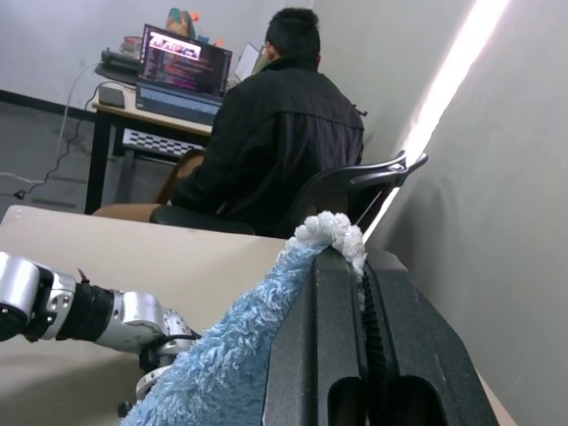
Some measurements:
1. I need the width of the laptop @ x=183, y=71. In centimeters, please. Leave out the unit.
29.1
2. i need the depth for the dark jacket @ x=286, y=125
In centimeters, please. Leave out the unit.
93.3
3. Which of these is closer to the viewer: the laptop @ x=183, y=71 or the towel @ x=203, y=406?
towel
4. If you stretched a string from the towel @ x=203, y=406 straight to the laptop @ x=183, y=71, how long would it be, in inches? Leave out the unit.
56.8
